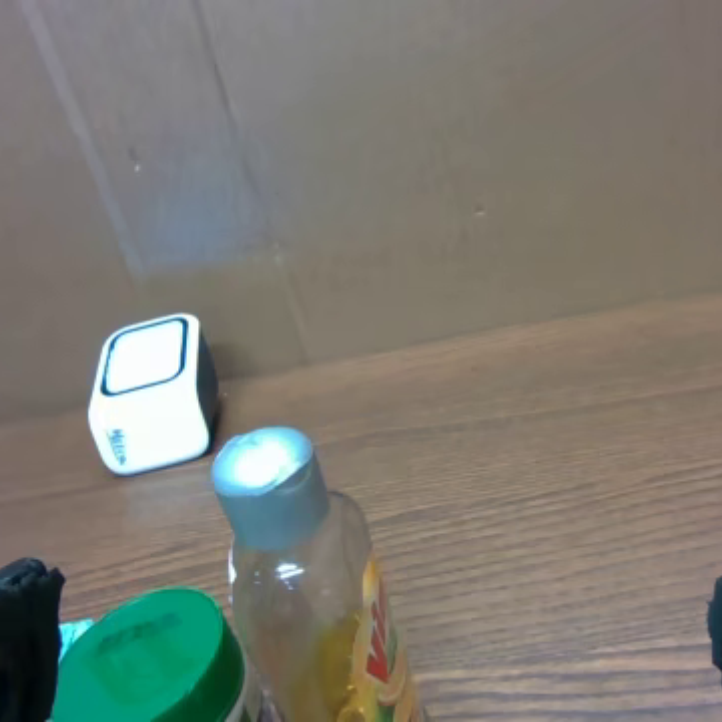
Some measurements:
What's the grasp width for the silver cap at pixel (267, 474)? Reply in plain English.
Something like 2.9 centimeters.

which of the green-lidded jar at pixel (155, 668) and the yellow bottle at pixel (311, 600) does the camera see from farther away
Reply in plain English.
the green-lidded jar

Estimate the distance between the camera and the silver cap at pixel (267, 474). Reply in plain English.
I'd estimate 18.4 centimeters.

